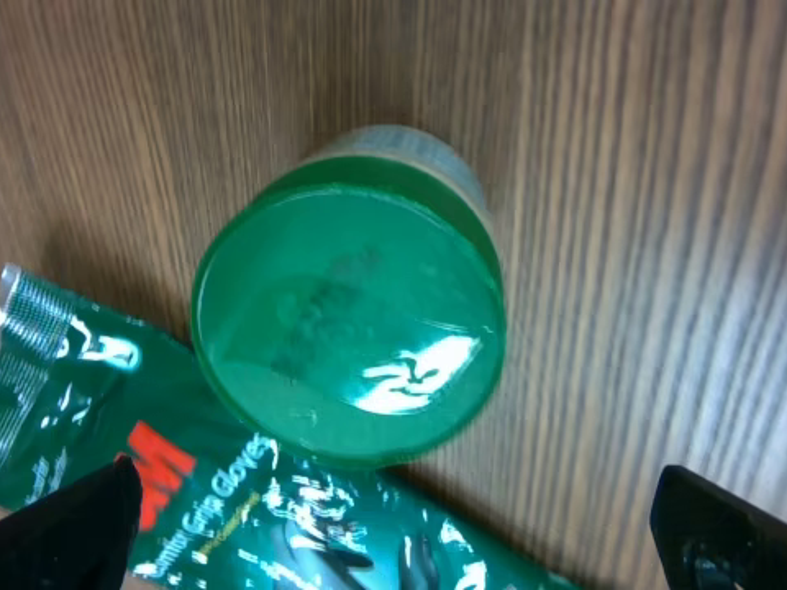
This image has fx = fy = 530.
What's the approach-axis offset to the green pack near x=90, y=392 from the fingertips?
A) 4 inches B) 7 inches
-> A)
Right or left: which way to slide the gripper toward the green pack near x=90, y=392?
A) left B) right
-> A)
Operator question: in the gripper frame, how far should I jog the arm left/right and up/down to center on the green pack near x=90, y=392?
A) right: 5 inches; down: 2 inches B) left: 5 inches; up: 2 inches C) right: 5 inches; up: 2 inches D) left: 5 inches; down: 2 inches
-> D)
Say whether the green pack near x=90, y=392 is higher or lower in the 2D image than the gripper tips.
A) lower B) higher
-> B)
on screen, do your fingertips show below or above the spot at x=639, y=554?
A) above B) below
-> A)
